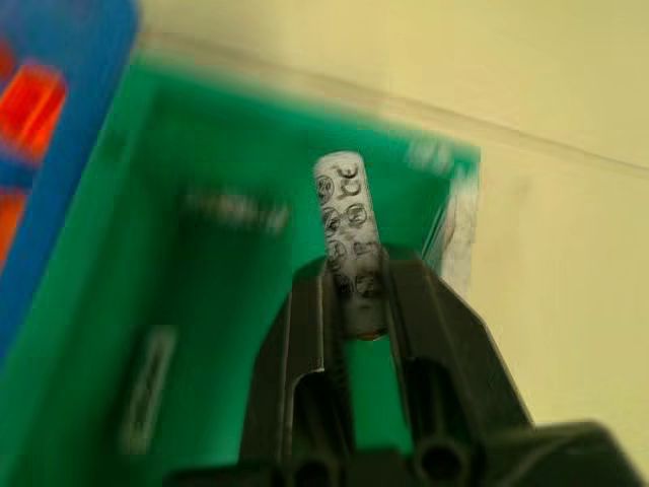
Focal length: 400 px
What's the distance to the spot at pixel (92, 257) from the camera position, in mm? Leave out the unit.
111

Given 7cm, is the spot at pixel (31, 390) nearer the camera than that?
no

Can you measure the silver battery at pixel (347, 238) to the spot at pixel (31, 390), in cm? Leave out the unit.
8.9

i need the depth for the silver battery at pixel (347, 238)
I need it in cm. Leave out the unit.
9.8

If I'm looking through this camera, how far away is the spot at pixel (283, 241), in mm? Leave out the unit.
190

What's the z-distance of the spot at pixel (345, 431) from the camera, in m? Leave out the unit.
0.064

